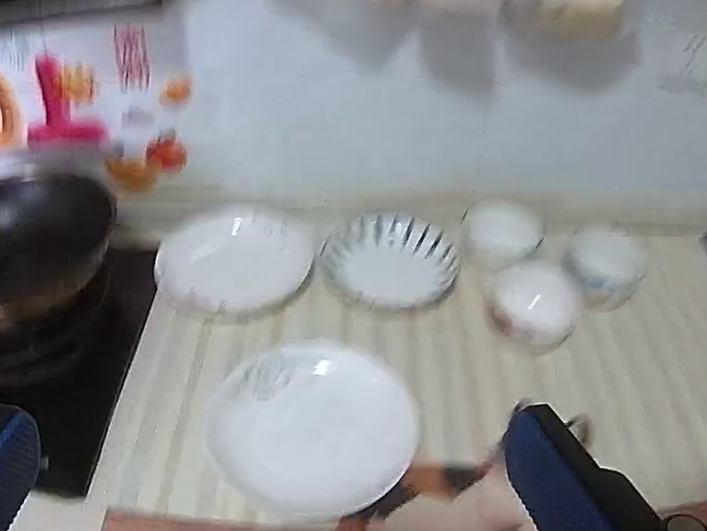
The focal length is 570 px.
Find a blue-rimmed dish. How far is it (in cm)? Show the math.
Position in the image: (393, 259)
Edges: (321, 263), (460, 263)
Span in the image = 460 - 321 = 139 px
Physical span ≈ 19.4 cm
Distance = focal length * physical span / span in the image = 570 * 19.4 / 139 = 79.6 cm
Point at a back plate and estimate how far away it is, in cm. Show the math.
Position in the image: (234, 257)
Edges: (158, 251), (310, 272)
Span in the image = sqrt((310 - 158)^2 + (272 - 251)^2) = 153 px
Physical span ≈ 21.3 cm
Distance = focal length * physical span / span in the image = 570 * 21.3 / 153 = 79.4 cm
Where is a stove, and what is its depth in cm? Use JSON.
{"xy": [81, 355], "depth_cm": 63.4}
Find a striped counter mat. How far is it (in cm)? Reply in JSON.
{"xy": [639, 383], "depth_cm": 58.4}
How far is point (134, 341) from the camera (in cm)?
67.9
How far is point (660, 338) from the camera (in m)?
0.632
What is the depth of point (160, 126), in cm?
76.8
